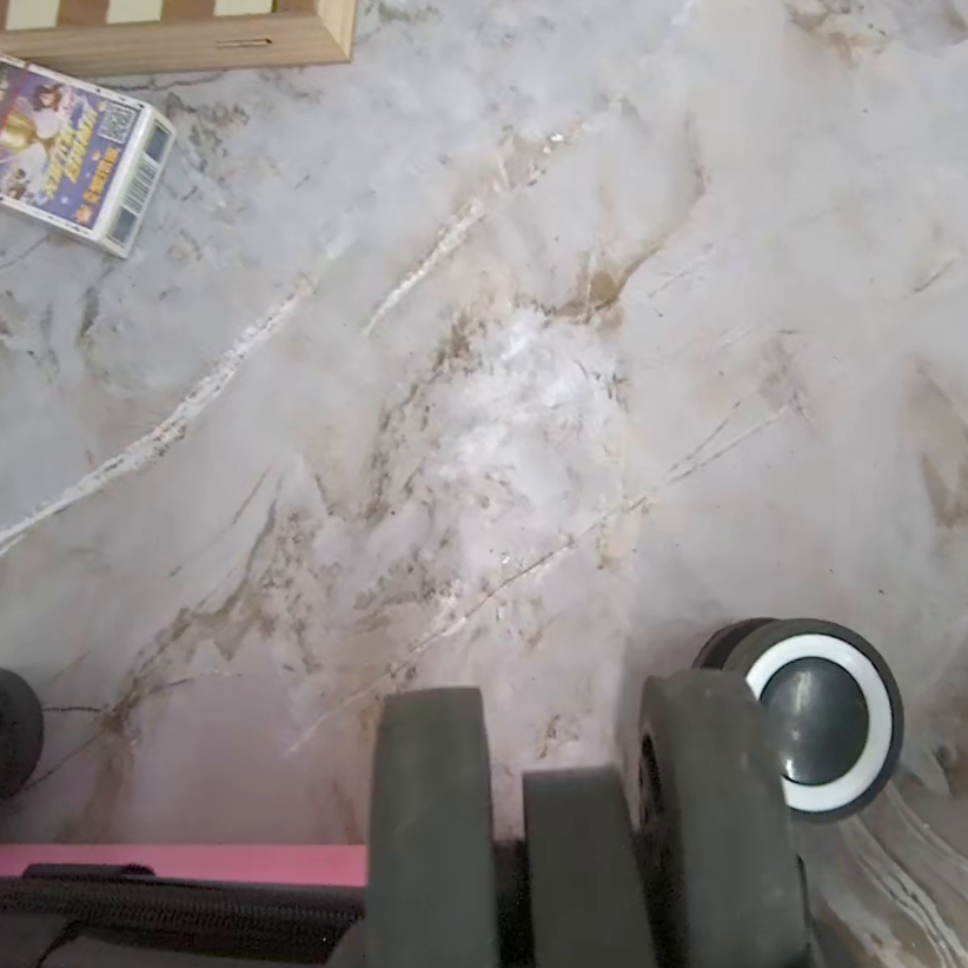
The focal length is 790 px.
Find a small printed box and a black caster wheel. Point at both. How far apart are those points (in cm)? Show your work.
Small printed box: pixel (64, 145), depth ≈ 33.5 cm
Black caster wheel: pixel (826, 689), depth ≈ 23.5 cm
Offset across the image ≈ 35.3 cm
Depth offset = 33.5 - 23.5 = 10.0 cm
Total distance = sqrt(offset across the image^2 + depth offset^2) = sqrt(35.3^2 + 10.0^2) = 36.7 cm
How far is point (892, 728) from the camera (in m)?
0.235
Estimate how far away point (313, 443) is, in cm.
31.7
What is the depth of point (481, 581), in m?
0.298
